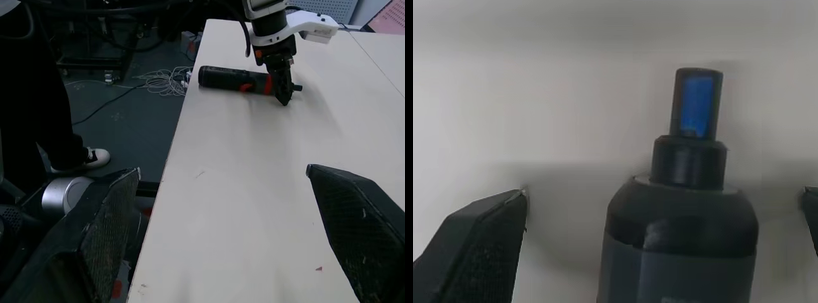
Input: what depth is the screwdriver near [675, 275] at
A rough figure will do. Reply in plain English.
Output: 8 cm or so.
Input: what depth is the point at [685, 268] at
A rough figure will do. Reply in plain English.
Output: 8 cm or so.
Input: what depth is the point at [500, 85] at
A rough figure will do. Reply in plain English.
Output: 11 cm or so.
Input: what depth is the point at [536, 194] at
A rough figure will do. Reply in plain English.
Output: 11 cm or so.
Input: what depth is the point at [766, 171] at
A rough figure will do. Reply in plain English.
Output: 10 cm or so.
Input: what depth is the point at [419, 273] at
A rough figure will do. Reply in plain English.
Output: 6 cm or so.
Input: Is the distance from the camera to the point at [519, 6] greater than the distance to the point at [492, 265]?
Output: Yes
